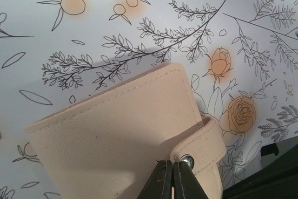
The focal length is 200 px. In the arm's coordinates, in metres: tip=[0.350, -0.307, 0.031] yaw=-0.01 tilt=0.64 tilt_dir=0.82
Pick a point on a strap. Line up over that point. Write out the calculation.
Strap: pixel (204, 142)
Going straight down, the gripper lands at: (156, 159)
Error right in the image: about 0.020 m
Error up in the image: about 0.012 m
Image right, in the arm's axes = (cos(yaw), sin(yaw)) = (cos(-0.01), sin(-0.01)) = (1.000, -0.010)
Image up, in the arm's axes = (-sin(yaw), cos(yaw)) = (0.010, 1.000)
Move = error right * image right + error up * image up = 0.020 * (1.000, -0.010) + 0.012 * (0.010, 1.000) = (0.020, 0.012) m
Target = tip + move = (0.350, -0.307) + (0.020, 0.012) = (0.370, -0.295) m
Length of the move = sqrt(0.020^2 + 0.012^2) = 0.023 m
Lined up already (within 0.02 m)? 0.023 >= 0.02, so no
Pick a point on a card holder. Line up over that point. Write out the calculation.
Card holder: pixel (121, 128)
Going straight down, the gripper lands at: (156, 159)
Error right in the image: about -0.023 m
Error up in the image: about 0.022 m
Image right, in the arm's axes = (cos(yaw), sin(yaw)) = (cos(-0.01), sin(-0.01)) = (1.000, -0.010)
Image up, in the arm's axes = (-sin(yaw), cos(yaw)) = (0.010, 1.000)
Move = error right * image right + error up * image up = -0.023 * (1.000, -0.010) + 0.022 * (0.010, 1.000) = (-0.023, 0.022) m
Target = tip + move = (0.350, -0.307) + (-0.023, 0.022) = (0.327, -0.285) m
Length of the move = sqrt((-0.023)^2 + 0.022^2) = 0.032 m
Lined up already (within 0.02 m)? 0.032 >= 0.02, so no
